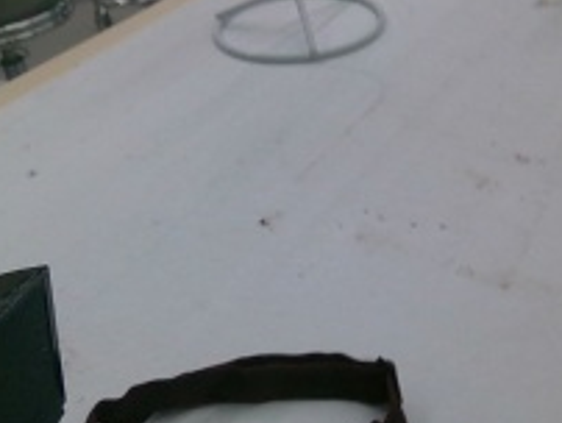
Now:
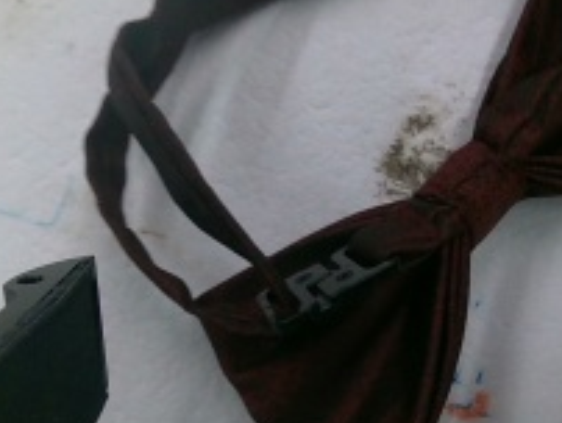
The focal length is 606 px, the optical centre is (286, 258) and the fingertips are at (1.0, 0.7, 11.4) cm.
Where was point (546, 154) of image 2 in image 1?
out of view
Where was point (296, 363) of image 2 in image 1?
out of view
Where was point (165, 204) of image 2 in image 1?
out of view
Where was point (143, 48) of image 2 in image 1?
[108, 417]
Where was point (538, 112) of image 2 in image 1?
out of view
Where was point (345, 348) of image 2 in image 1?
out of view
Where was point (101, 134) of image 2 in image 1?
out of view
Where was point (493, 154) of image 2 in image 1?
out of view
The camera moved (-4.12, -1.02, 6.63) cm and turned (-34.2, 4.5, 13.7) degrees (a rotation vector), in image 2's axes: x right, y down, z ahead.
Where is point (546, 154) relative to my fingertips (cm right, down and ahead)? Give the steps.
In image 1: out of view, so can't triangulate
Estimated depth ≈ 10.4 cm
Right of the camera = (x - centre x) × depth / focal length = (546 - 286) × 10.4 / 606 = 4.5 cm
Down from the camera = (y - centre y) × depth / focal length = (154 - 258) × 10.4 / 606 = -1.8 cm
Offset = (right, down, depth) - fingertips = (4.5, -1.8, 10.4) - (1.0, 0.7, 11.4) = (3.5, -2.5, -1.0) cm
Between the fingers? no
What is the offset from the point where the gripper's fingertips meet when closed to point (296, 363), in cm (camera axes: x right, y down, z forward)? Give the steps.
In image 1: out of view, so can't triangulate
Estimated depth ≈ 10.5 cm
Right of the camera = (x - centre x) × depth / focal length = (296 - 286) × 10.5 / 606 = 0.2 cm
Down from the camera = (y - centre y) × depth / focal length = (363 - 258) × 10.5 / 606 = 1.8 cm
Offset = (right, down, depth) - fingertips = (0.2, 1.8, 10.5) - (1.0, 0.7, 11.4) = (-0.8, 1.1, -0.9) cm
Between the fingers? yes
